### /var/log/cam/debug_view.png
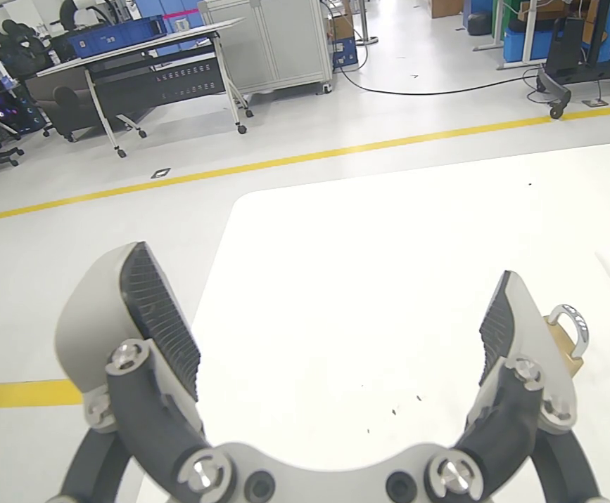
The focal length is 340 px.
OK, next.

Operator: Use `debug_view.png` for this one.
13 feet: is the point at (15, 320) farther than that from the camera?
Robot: Nope
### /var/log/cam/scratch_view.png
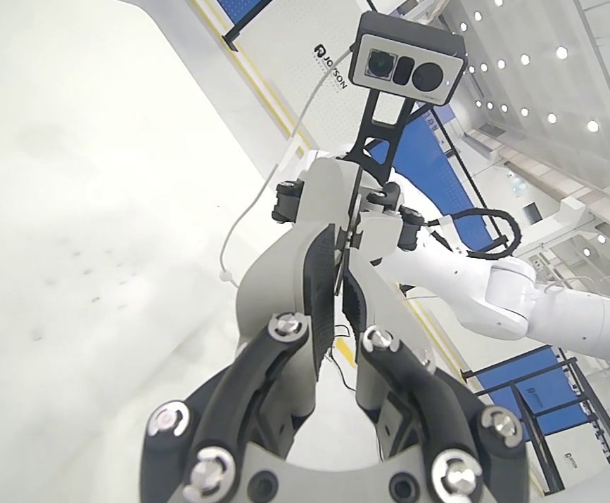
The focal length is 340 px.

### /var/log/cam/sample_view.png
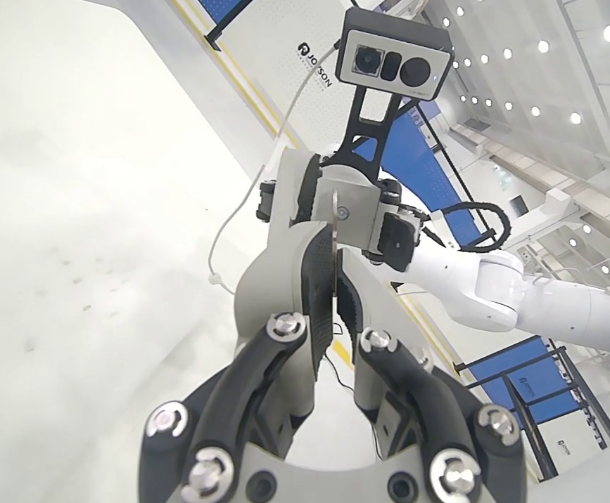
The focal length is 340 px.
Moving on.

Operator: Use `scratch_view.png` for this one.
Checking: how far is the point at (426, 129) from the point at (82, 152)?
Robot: Approximately 9.4 feet
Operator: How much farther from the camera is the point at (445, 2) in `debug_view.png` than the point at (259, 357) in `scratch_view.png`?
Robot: 13.8 feet
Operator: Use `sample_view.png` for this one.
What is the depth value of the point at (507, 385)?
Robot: Approximately 6.0 feet
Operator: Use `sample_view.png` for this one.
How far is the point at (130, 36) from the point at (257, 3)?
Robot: Approximately 8.5 feet
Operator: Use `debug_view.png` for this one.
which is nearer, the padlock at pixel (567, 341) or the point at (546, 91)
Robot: The padlock at pixel (567, 341)
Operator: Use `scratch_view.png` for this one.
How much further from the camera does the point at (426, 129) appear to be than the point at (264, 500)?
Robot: Approximately 8.9 feet
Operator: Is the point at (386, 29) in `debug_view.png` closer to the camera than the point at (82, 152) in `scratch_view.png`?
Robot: Nope
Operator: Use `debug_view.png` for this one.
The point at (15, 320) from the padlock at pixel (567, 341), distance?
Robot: Approximately 7.5 feet
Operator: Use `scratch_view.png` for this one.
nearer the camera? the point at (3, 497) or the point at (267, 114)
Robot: The point at (3, 497)
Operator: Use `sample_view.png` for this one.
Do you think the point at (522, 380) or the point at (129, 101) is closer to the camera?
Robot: The point at (129, 101)
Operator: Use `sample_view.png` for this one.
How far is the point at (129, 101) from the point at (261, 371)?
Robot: Approximately 1.6 feet
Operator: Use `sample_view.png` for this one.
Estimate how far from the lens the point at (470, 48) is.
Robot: Approximately 20.4 feet
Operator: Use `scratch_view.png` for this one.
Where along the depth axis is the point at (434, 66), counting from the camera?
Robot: Approximately 0.6 feet
